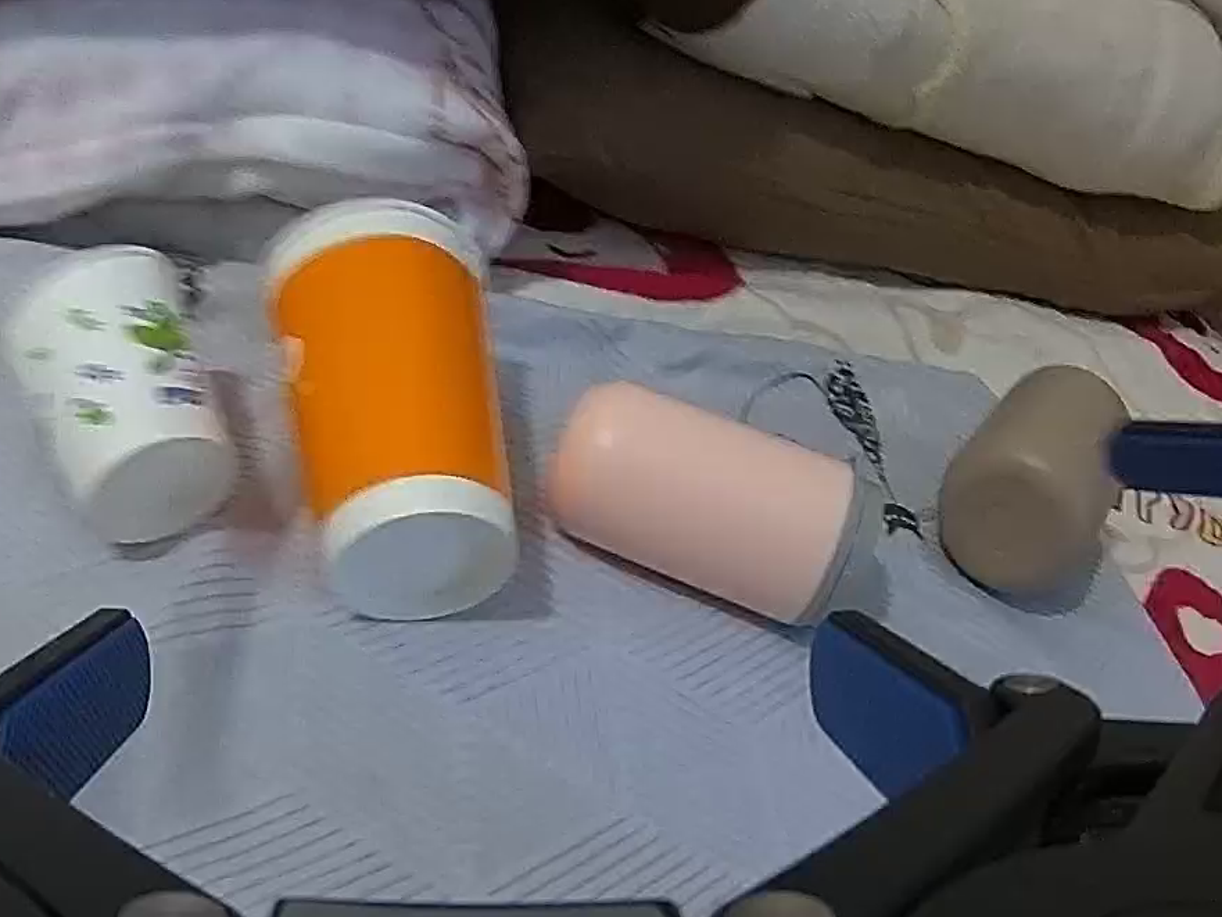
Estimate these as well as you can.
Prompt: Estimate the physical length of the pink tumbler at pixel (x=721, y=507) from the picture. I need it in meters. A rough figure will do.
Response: around 0.11 m

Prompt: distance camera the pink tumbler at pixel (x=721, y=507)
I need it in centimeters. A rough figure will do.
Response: around 34 cm

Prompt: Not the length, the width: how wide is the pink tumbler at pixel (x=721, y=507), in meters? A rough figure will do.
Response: around 0.06 m

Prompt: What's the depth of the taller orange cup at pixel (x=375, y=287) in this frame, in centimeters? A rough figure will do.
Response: around 36 cm

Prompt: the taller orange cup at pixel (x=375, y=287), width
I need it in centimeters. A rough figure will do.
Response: around 7 cm

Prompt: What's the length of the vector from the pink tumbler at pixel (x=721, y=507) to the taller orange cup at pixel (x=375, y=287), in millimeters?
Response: around 141 mm

